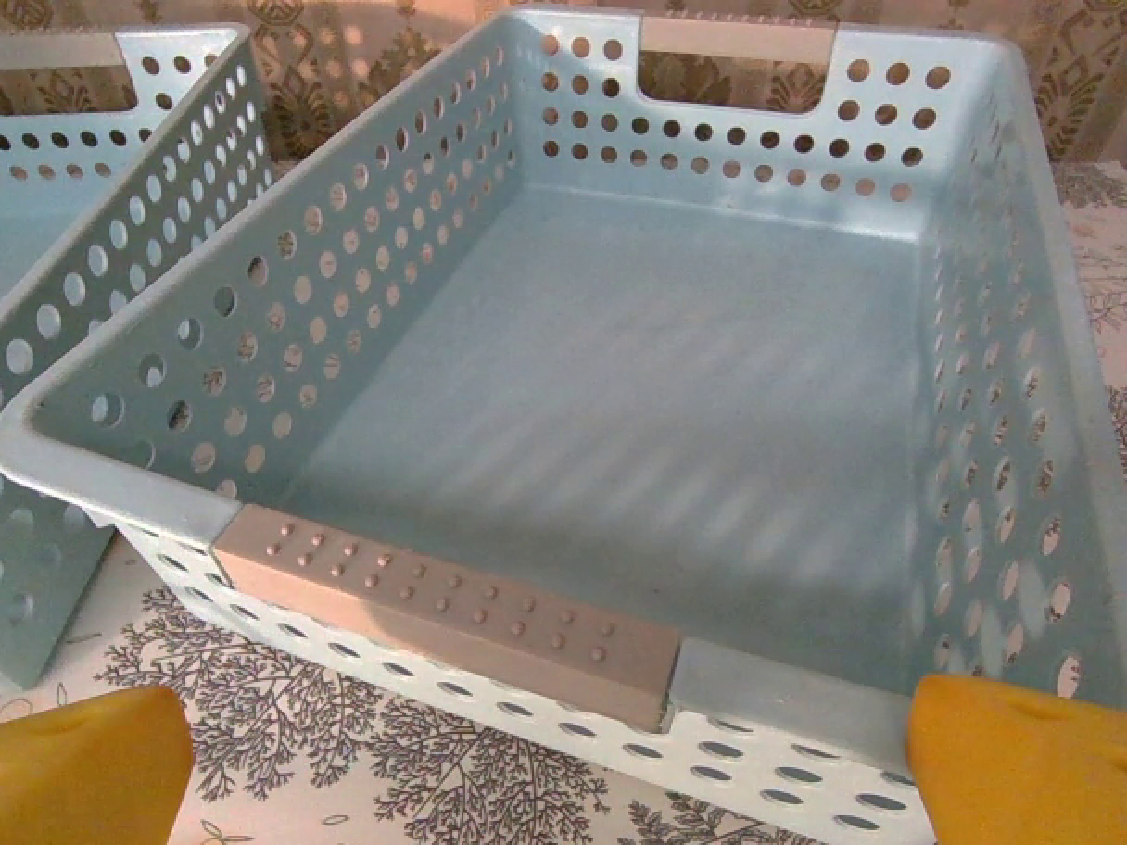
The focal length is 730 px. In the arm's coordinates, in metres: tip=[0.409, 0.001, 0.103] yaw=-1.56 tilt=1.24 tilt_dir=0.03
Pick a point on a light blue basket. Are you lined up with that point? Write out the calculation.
Light blue basket: at (738, 378)
Spot straight below the gripper: below the picture
Error right in the picture ≈ 0.070 m
Error up in the picture ≈ 0.162 m
Picture right, in the arm's axes = (cos(yaw), sin(yaw)) = (cos(-1.56), sin(-1.56)) = (0.011, -1.000)
Picture up, in the arm's axes = (-sin(yaw), cos(yaw)) = (1.000, 0.011)
Move = error right * picture right + error up * picture up = 0.070 * (0.011, -1.000) + 0.162 * (1.000, 0.011) = (0.163, -0.068) m
Goal = tip + move = (0.409, 0.001) + (0.163, -0.068) = (0.572, -0.067) m
Distance to move = sqrt(0.163^2 + (-0.068)^2) = 0.177 m
Lined up (within 0.02 m)? 0.177 >= 0.02, so no
